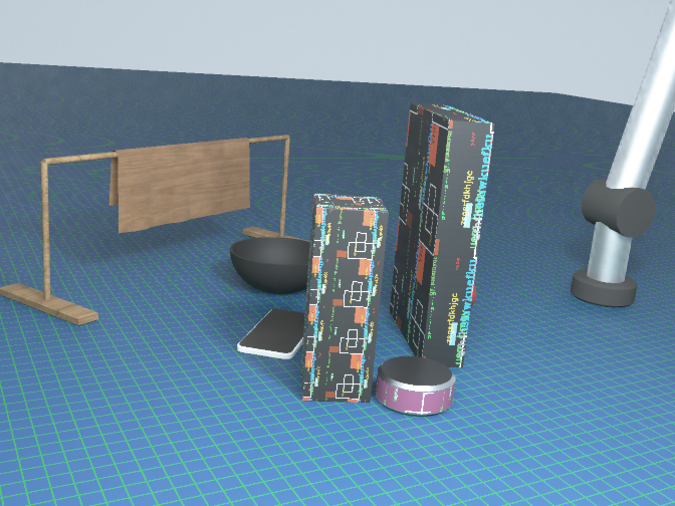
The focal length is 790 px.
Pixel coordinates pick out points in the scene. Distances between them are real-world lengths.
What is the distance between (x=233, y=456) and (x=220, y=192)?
23.88 inches

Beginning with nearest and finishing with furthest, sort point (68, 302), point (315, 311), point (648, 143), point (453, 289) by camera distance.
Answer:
point (315, 311), point (453, 289), point (68, 302), point (648, 143)

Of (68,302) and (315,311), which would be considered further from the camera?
(68,302)

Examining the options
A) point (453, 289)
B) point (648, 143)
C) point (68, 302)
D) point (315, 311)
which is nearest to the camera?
point (315, 311)

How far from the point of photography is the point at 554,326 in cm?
111.6

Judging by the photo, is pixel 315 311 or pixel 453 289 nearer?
pixel 315 311

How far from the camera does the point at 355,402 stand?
0.844 meters

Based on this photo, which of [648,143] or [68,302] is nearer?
[68,302]

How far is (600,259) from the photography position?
122.5 cm

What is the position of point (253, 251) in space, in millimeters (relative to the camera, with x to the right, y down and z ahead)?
(-130, -2, 1230)

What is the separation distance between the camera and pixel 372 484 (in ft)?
2.276

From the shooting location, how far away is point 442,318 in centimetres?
92.9

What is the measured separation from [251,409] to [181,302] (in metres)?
0.326

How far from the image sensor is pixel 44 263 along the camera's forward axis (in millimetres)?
1023

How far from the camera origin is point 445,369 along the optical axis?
0.857 meters

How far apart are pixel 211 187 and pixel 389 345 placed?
16.28 inches

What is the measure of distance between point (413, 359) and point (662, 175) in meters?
2.068

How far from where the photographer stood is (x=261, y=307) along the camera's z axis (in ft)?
3.618

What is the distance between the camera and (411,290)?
1.003 metres

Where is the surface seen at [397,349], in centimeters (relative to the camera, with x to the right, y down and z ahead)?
(7.6, 12.3, 99.2)

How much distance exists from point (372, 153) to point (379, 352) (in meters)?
1.658

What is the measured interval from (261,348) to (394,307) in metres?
0.230

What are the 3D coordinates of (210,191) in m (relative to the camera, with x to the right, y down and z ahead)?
(-0.197, -0.096, 1.234)
